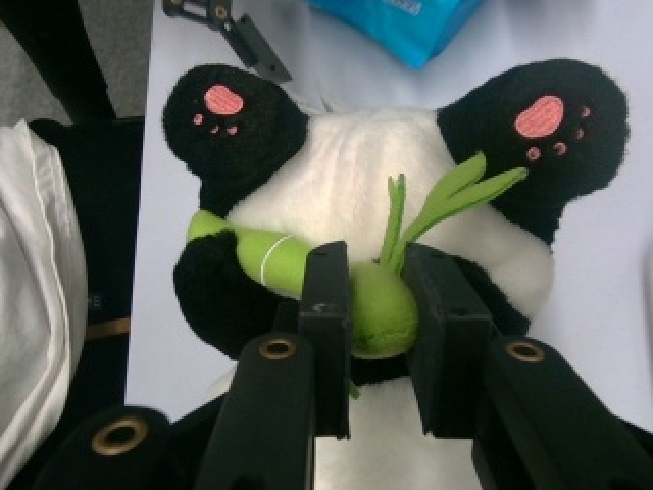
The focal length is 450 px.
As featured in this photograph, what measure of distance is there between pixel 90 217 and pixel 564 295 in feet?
1.179

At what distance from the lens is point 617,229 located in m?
0.280

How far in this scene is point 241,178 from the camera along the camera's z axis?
0.151 metres

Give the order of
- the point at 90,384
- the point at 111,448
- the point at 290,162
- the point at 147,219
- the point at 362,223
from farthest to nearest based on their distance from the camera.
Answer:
1. the point at 90,384
2. the point at 147,219
3. the point at 290,162
4. the point at 362,223
5. the point at 111,448

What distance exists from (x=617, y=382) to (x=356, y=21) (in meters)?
0.279

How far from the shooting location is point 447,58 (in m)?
0.319

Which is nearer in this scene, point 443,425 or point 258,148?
point 443,425

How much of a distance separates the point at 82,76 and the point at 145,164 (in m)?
0.271

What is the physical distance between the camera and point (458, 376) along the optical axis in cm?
7.6

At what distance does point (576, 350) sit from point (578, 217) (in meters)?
0.084

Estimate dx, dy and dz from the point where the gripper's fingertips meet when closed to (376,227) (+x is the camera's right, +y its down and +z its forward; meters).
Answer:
(0.004, -0.012, 0.015)

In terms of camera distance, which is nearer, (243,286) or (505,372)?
(505,372)

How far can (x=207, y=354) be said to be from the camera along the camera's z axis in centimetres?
26.4

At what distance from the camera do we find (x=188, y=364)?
0.861ft

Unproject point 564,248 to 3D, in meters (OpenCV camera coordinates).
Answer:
(0.150, 0.002, 0.278)

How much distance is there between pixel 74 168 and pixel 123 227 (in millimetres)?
63

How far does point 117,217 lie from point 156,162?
10.5 centimetres

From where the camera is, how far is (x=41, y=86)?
1.122 metres

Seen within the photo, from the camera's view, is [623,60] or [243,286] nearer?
[243,286]

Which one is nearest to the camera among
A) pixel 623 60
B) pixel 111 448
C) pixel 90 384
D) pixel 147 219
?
pixel 111 448

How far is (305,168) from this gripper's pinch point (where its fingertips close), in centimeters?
5.4

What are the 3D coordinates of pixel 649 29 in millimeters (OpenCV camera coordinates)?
(240, -160, 324)

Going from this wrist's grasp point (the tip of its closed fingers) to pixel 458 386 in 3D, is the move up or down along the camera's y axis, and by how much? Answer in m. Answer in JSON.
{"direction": "down", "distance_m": 0.018}

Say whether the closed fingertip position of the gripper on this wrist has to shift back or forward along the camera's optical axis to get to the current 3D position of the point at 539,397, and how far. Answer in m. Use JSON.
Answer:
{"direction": "back", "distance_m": 0.054}

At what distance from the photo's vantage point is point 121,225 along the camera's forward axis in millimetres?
376

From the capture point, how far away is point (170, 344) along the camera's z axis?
0.266 m

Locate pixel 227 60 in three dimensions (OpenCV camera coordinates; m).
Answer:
(-0.071, -0.132, 0.317)
